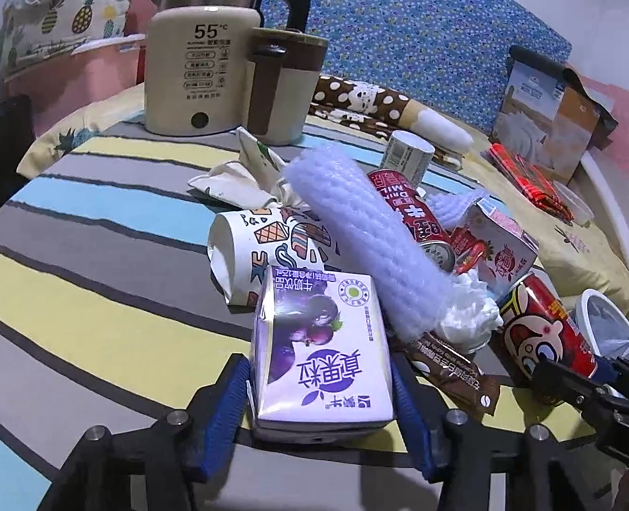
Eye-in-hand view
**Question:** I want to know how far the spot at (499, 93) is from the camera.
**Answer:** 114.6 centimetres

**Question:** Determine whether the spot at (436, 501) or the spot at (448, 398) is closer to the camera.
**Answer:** The spot at (436, 501)

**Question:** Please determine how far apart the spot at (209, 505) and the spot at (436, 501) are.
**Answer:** 10.1 centimetres

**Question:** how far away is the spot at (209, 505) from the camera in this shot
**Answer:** 7.8 centimetres

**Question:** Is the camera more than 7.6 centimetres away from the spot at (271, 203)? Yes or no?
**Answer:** Yes

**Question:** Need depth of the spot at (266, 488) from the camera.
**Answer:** 9.0 centimetres

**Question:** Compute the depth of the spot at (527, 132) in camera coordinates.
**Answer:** 98.3 centimetres

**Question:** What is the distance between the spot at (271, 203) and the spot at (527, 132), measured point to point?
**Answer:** 136.5 centimetres

